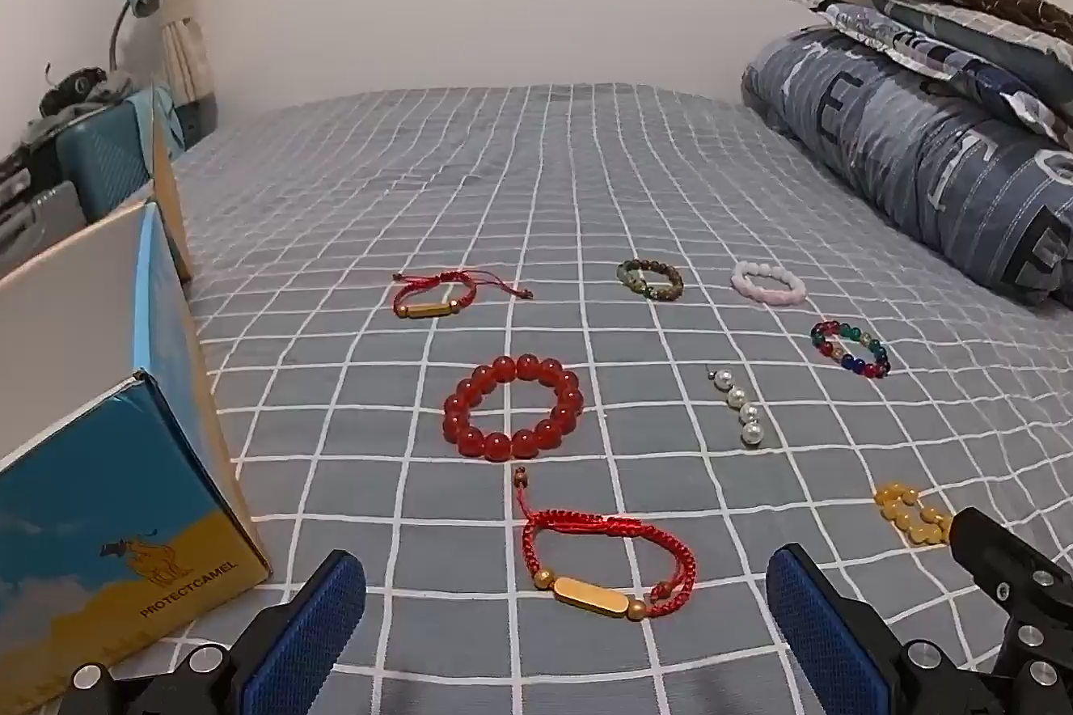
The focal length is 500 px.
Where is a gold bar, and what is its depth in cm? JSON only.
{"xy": [606, 602], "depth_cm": 17.9}
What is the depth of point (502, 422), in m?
0.258
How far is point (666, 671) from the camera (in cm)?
16.0
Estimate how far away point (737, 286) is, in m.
0.385
